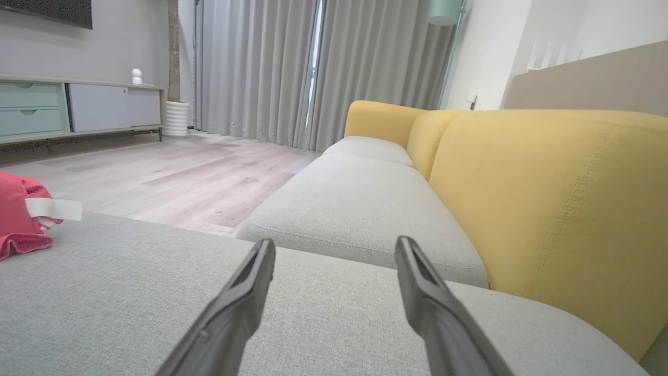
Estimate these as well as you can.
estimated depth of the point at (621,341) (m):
0.52
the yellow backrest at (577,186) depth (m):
0.50
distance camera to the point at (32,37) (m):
1.97
